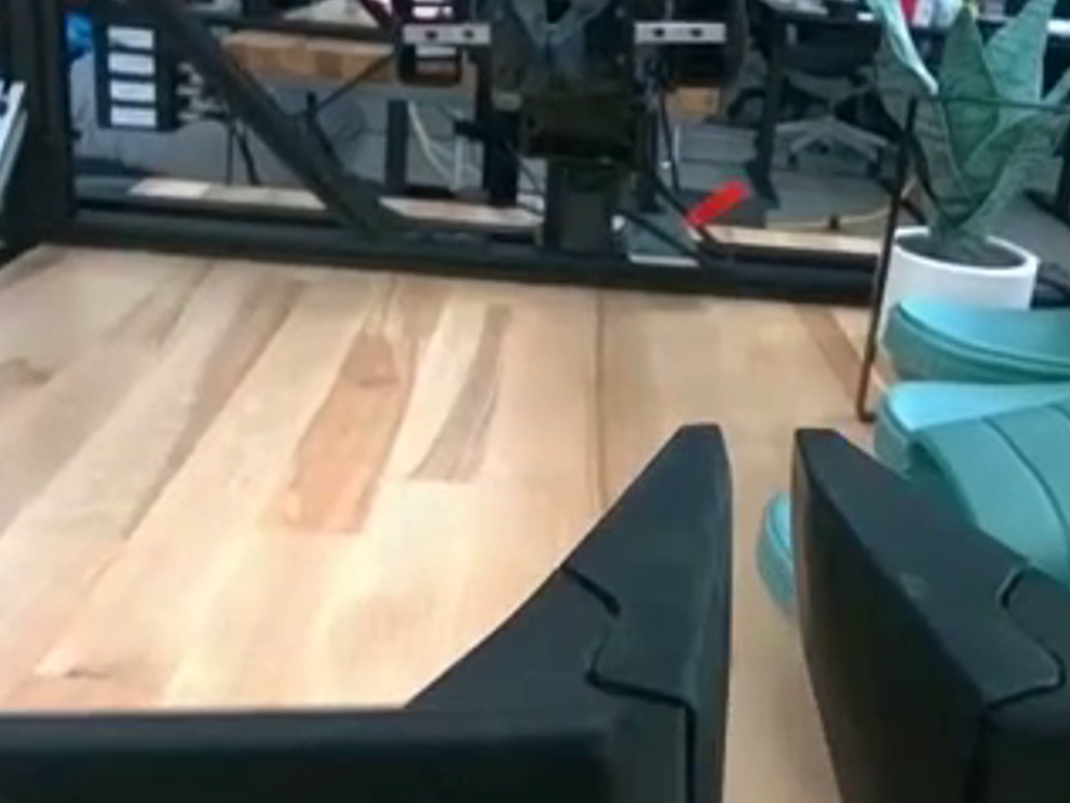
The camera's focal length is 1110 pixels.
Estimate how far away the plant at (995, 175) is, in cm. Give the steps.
Physical size ≈ 14.7 cm
Edges: (990, 266), (1006, 20)
Size in the image = sqrt((1006 - 990)^2 + (266 - 20)^2) = 247 px
Distance from the camera = focal length * physical size / size in the image = 1110 * 14.7 / 247 = 66.1 cm
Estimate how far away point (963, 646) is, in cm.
6.9
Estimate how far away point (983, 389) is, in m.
0.468
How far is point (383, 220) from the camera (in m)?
0.753
